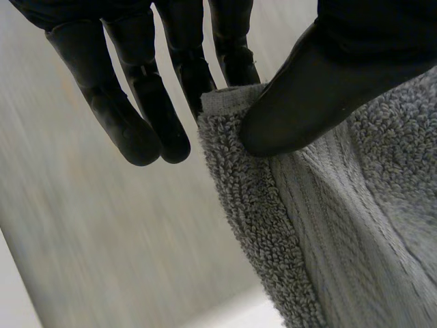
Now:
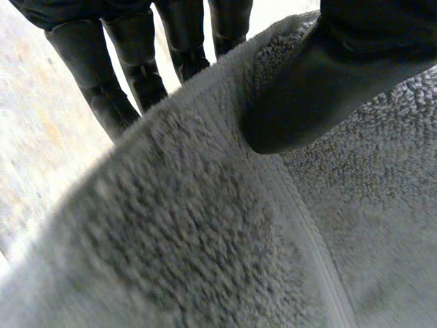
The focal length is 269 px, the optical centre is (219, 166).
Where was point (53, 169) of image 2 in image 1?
[62, 129]
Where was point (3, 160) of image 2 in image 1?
[9, 113]
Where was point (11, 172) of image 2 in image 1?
[16, 127]
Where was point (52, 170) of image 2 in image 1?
[60, 130]
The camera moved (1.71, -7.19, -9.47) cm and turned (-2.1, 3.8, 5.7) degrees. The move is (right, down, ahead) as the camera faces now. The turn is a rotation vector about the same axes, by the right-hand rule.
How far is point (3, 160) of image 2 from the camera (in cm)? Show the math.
Same point in image 1: (9, 113)
Lens distortion: small
With the camera's turn undone = (9, 113) rotated by (2.1, -3.8, -5.7) degrees = (-28, 123)
Disparity in y = 123 - 160 = -37 px
Pixels from centre = 123 - 166 = -43 px
Depth = (focal length × move down - pixels from centre × move ahead) / disparity = (269 × (-7.19) - (-43) × (-9.47)) / (-37) = (-1934.11 - 407.21) / (-37) = -2341.32 / (-37) = 63.3 cm
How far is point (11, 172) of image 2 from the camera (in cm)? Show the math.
Same point in image 1: (16, 127)
Lens distortion: small
With the camera's turn undone = (16, 127) rotated by (2.1, -3.8, -5.7) degrees = (-18, 137)
Disparity in y = 137 - 172 = -35 px
Pixels from centre = 137 - 166 = -29 px
Depth = (focal length × move down - pixels from centre × move ahead) / disparity = (269 × (-7.19) - (-29) × (-9.47)) / (-35) = (-1934.11 - 274.63) / (-35) = -2208.74 / (-35) = 63.1 cm
